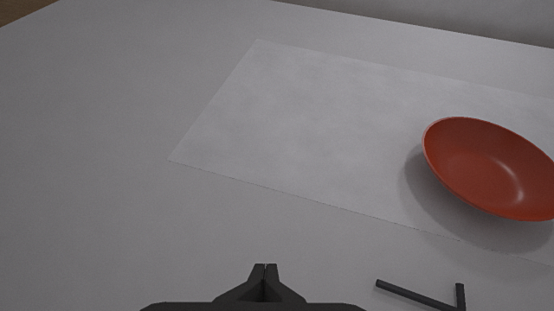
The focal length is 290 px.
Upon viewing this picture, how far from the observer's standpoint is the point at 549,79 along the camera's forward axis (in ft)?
1.80

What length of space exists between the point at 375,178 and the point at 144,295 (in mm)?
274

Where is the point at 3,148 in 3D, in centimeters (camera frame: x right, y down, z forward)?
(-32.9, -0.9, 34.3)

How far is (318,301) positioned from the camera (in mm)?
253

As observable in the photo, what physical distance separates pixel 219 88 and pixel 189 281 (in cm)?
29.6

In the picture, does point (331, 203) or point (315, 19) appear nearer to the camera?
point (331, 203)

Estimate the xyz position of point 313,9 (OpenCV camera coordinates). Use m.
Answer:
(0.090, -0.359, 0.699)

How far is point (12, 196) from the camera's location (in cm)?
30.1

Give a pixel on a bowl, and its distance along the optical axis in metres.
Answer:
(491,168), 0.372 metres

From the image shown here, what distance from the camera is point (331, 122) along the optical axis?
16.43 inches

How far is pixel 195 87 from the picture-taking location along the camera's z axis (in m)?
0.45

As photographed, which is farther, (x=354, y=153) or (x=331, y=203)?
(x=354, y=153)

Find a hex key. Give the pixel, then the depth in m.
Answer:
[426, 299], 0.254 m

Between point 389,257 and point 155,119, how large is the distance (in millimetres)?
338

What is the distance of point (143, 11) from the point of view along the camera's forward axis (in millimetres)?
622

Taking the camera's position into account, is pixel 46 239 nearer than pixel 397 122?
Yes

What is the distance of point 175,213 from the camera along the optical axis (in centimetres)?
30.1

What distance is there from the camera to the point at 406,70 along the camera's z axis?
1.746 ft

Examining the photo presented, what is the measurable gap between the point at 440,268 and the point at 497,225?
98 millimetres
